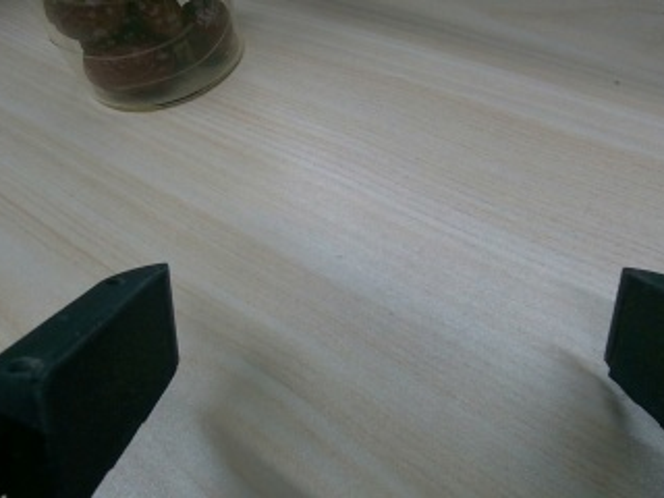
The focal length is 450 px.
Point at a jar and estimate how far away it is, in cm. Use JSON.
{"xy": [154, 48], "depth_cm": 14.9}
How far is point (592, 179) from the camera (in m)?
0.130
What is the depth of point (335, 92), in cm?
16.2
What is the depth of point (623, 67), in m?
0.155
